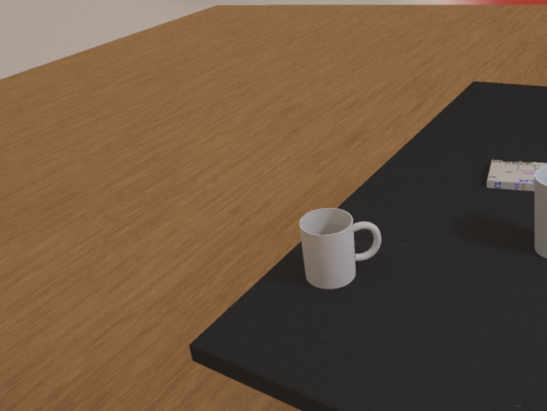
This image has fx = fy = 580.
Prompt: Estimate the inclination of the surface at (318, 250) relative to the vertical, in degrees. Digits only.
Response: 1

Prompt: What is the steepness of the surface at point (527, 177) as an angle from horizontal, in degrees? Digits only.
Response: 0

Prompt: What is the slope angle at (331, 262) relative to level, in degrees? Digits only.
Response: 89

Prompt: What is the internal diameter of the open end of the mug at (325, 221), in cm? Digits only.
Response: 6.7

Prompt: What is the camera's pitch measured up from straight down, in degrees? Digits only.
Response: 62

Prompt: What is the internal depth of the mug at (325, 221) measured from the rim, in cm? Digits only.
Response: 8.0

